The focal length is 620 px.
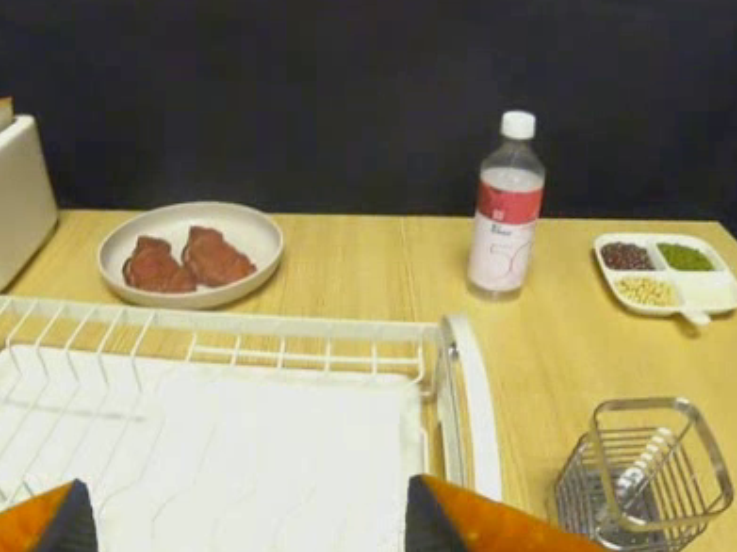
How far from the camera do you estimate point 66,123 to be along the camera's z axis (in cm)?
74.5

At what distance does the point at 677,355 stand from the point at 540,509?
0.784 ft

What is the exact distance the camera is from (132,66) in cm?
70.0

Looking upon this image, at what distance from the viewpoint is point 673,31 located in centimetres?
66.1

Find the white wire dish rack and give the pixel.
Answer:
(153, 422)

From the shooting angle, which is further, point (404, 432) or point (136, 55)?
point (136, 55)

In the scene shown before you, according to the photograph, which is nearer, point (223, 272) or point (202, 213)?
point (223, 272)

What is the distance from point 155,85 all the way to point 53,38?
0.162m

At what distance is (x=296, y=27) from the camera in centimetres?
67.5

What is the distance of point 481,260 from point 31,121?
496 millimetres

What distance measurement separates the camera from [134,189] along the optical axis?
0.804 meters

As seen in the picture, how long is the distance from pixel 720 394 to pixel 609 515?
26.5cm

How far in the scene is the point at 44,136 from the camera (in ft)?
2.488

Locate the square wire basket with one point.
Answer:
(645, 475)

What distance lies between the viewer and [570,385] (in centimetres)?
47.9

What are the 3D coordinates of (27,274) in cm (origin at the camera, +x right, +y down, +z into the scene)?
(-35.7, 0.1, 58.0)

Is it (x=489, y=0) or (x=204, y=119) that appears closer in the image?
(x=489, y=0)

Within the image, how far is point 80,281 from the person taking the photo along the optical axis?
0.576 metres

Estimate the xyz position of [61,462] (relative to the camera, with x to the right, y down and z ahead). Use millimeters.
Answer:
(-202, 151, 365)
